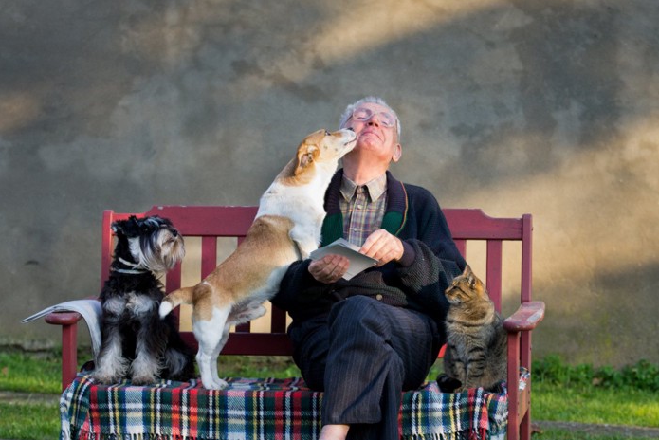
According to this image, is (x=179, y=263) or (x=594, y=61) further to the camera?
(x=594, y=61)

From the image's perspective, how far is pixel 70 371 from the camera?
815 cm

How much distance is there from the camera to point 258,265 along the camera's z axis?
838cm

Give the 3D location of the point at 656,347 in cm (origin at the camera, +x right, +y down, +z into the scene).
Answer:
(222, 87, 1326)

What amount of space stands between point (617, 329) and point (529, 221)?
448 cm

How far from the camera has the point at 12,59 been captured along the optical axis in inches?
552

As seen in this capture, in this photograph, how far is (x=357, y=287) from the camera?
8.44 metres

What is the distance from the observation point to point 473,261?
1335cm

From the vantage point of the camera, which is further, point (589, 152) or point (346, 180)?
point (589, 152)

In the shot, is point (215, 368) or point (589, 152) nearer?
point (215, 368)

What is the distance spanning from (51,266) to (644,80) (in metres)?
4.38

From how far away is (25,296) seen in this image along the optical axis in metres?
14.0

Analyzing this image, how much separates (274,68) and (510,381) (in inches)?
259

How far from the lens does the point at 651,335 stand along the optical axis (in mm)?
13281

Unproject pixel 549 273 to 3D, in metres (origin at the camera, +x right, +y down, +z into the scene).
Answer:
(1.51, 0.37, 13.37)

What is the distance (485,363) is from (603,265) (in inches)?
223

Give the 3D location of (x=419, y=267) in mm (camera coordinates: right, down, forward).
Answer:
(372, 198, 8055)

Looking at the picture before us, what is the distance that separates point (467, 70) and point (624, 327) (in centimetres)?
206

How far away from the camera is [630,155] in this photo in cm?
1326

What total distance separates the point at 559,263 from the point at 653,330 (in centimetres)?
78

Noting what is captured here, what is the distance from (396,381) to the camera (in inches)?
285
